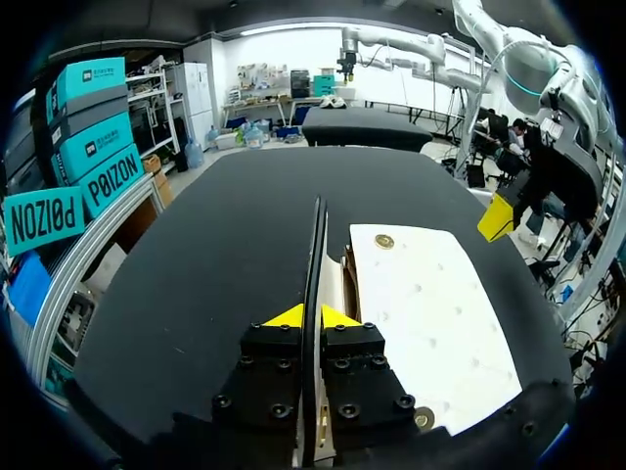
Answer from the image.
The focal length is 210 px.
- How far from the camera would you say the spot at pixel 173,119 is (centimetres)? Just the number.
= 268.6
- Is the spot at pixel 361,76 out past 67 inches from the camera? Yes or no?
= yes
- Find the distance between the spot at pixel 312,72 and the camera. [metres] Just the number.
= 3.650
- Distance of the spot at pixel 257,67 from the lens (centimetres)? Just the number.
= 356.6
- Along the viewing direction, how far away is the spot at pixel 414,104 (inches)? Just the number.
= 141.3
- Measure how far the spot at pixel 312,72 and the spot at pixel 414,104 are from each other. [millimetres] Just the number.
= 2398
